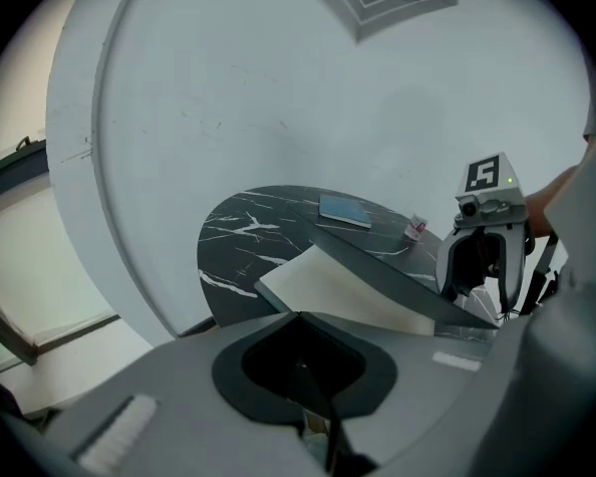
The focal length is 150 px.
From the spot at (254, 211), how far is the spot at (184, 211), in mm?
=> Approx. 228 mm.
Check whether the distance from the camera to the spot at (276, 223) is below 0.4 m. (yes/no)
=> Yes.
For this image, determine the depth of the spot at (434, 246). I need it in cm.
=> Approx. 40 cm.
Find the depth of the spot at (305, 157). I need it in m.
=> Approx. 0.66 m.
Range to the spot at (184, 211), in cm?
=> Approx. 38 cm.
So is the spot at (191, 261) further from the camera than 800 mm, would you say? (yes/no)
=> No.
